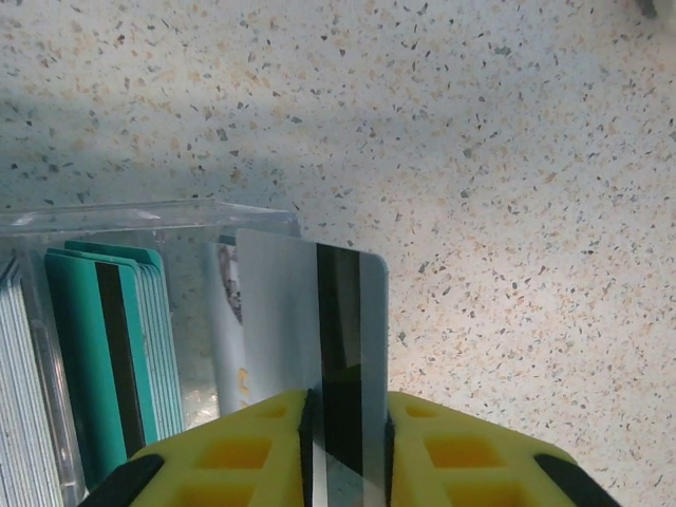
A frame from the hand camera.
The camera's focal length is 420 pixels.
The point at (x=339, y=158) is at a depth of 0.16 m.
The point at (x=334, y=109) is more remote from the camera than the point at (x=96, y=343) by 0.05 m.
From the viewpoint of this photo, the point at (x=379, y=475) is 0.08 m away.
